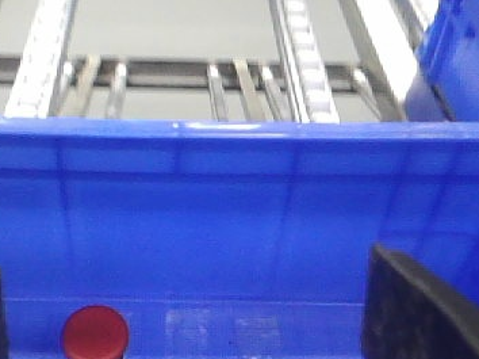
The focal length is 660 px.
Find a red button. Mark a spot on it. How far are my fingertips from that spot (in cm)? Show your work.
Where the fingertips would meet: pixel (187, 308), depth ≈ 11.7 cm
Red button: pixel (95, 338), depth ≈ 37.7 cm
Forward = object depth - fingertip depth = 37.7 - 11.7 = 26.0 cm
Right of the fingertips ≈ -4.5 cm
Down from the fingertips ≈ 8.8 cm
Total distance = sqrt(forward^2 + right^2 + down^2) = sqrt(26.0^2 + (-4.5)^2 + 8.8^2) = 27.8 cm
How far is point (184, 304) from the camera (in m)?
0.477
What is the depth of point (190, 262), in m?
0.450
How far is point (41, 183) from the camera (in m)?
0.401
